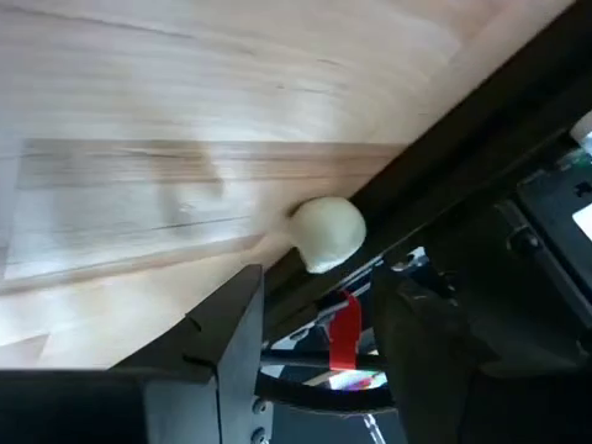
> Estimate how far the spot at pixel (353,262) lies from the spot at pixel (111,336) in the physical scene. Measure in cm. Leave out the unit.
9.4
> Estimate how far the pale round trinket at (326,232) lies from the spot at pixel (238,396) in the physical scene. Measure in cm. Leave out the unit.
5.7
> Estimate how far the spot at pixel (448,26) lies from the spot at pixel (147,127) in the physical scene. Measure in cm. Leave out the unit.
5.5
> Estimate how far the spot at pixel (84,259) lies from the spot at pixel (151,292) in the physical scene. Measure in cm. Leave out the unit.
4.3
> camera to the pale round trinket at (326,232) distance pls
Measure in cm. Leave out the unit.
11.8
> Measured from the camera, is the spot at pixel (84,259) farther than the spot at pixel (353,262)? Reply YES or NO.
NO
> distance camera the spot at pixel (147,127)
Measure in cm. Leave out the unit.
5.7
